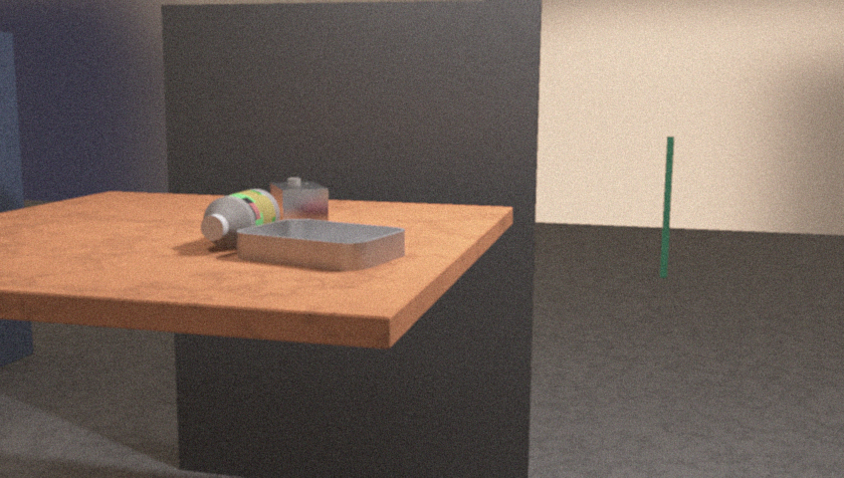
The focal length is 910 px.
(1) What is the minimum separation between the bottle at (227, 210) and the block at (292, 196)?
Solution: about 6.8 centimetres
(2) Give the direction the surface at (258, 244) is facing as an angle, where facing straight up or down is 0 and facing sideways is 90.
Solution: about 90°
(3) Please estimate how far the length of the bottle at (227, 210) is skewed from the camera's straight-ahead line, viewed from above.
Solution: about 13°
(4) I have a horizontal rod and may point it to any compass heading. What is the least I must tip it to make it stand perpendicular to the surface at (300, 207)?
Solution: about 0°
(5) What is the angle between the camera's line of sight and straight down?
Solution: about 80°
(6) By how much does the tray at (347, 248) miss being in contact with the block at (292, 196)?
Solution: about 10.9 centimetres
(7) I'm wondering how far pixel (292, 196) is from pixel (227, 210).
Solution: about 18.4 centimetres
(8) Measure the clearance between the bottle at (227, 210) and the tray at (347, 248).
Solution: about 0.7 centimetres
